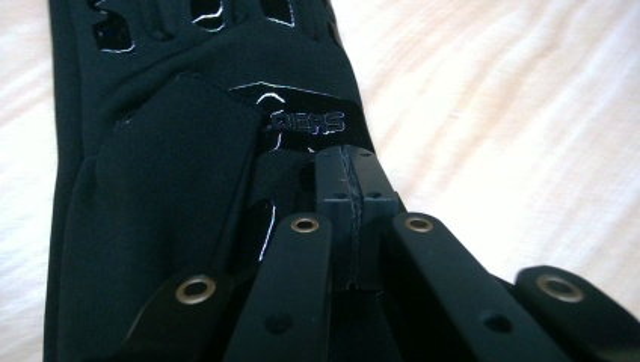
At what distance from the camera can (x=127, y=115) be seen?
0.102 m

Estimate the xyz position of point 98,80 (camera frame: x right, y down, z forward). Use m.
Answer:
(-0.069, -0.032, 0.102)

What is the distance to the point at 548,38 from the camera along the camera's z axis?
0.157 meters

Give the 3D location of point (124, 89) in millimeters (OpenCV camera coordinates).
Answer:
(-62, -29, 103)

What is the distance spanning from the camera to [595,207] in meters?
0.131

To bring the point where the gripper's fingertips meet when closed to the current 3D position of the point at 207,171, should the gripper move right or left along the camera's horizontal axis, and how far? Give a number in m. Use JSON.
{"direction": "left", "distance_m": 0.044}

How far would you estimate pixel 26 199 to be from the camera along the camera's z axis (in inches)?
3.94

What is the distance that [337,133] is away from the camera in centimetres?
10.9

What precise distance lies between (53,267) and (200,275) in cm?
5.5

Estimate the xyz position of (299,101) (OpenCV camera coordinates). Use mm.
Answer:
(-7, -27, 110)

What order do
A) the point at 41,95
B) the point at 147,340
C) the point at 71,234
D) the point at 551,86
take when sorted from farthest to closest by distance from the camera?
the point at 551,86 > the point at 41,95 > the point at 71,234 > the point at 147,340

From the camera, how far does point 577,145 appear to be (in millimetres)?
140

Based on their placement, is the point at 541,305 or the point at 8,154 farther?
the point at 8,154

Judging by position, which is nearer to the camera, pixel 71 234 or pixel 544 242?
pixel 71 234

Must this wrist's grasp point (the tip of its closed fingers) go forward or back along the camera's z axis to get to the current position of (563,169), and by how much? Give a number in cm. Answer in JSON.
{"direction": "forward", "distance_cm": 2.3}

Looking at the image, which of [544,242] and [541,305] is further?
[544,242]

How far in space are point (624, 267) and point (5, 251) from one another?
0.211 m

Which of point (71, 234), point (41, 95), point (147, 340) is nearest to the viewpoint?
point (147, 340)

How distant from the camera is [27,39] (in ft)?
0.379

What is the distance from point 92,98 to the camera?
100 mm

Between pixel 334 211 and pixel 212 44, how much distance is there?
74mm

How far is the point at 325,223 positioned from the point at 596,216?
123 mm

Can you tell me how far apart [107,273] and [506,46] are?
179mm

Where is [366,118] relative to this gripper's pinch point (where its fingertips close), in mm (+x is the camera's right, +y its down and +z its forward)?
(7, -25, 6)

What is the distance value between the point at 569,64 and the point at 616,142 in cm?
4.2

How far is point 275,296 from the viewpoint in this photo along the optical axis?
55 mm

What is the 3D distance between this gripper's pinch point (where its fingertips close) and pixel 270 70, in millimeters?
48
